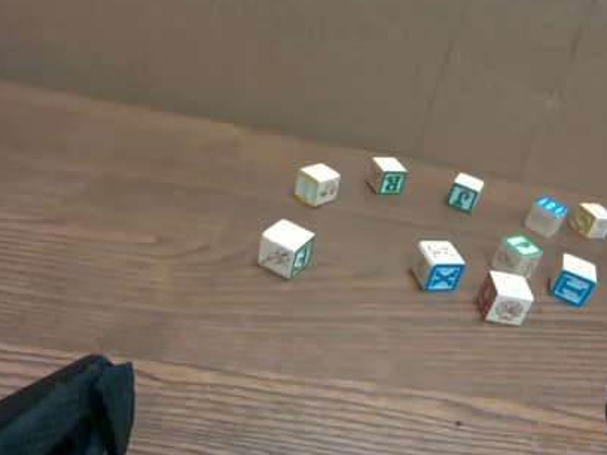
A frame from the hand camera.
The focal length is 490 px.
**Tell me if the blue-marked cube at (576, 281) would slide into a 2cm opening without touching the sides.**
No.

